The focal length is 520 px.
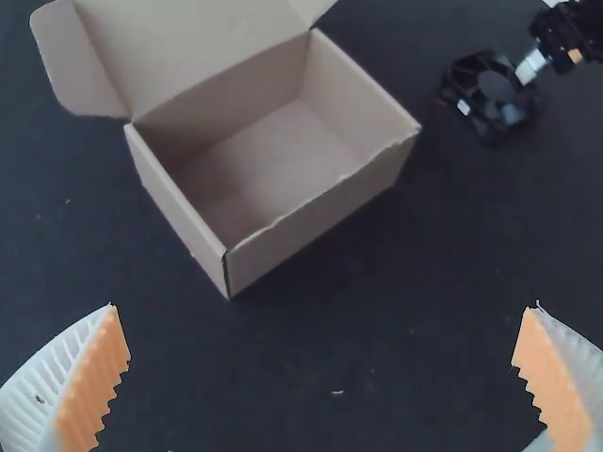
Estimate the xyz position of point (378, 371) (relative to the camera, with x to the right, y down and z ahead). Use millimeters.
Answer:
(40, 102, 377)

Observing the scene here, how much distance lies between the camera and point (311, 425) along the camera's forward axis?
35.4cm

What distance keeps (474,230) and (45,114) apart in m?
0.427

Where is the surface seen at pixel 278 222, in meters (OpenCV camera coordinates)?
(-0.028, -0.008, 0.318)

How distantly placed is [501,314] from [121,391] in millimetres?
311

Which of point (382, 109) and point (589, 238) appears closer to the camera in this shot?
point (382, 109)

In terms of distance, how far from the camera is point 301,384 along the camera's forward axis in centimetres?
36.6

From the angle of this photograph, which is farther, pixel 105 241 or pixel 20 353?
pixel 105 241

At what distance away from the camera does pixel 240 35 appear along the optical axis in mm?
364

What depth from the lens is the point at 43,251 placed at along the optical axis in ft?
1.241

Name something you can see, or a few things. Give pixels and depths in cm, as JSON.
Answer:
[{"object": "fan", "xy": [489, 90], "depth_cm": 47.6}, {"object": "empty box", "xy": [274, 180], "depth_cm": 43.0}]

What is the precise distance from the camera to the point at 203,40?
353 millimetres

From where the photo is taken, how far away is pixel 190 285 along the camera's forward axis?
38.6cm

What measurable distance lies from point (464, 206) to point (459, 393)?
0.545 feet

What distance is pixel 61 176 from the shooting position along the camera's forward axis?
41.0cm

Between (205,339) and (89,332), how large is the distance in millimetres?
268

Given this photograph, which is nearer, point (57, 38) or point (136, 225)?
point (57, 38)

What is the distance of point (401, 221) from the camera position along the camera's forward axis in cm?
43.4
